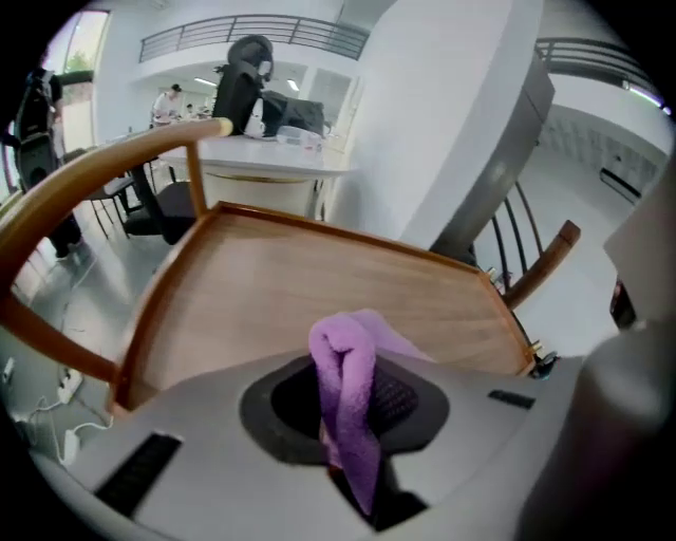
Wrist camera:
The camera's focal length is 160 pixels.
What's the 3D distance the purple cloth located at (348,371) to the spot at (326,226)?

8.1 in

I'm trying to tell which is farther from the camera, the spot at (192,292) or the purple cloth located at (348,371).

the spot at (192,292)

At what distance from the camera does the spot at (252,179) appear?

9.2 in

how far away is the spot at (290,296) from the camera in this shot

6.1 in

